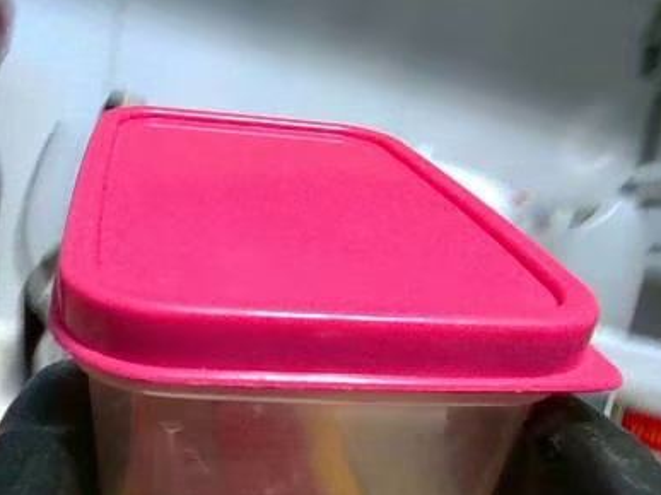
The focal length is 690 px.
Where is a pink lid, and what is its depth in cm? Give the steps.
Pixel: (245, 253)
Edge pixels: (65, 239), (577, 281)
Apparent span = sqrt((577 - 65)^2 + (281 - 239)^2) = 514 px
Real span ≈ 6.0 cm
Distance from the camera = focal length * real span / apparent span = 690 * 6.0 / 514 = 8.1 cm
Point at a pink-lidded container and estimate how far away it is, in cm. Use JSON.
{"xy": [316, 338], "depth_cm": 6.7}
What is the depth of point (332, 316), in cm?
6.7
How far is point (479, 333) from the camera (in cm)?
6.9
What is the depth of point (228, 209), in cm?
9.7
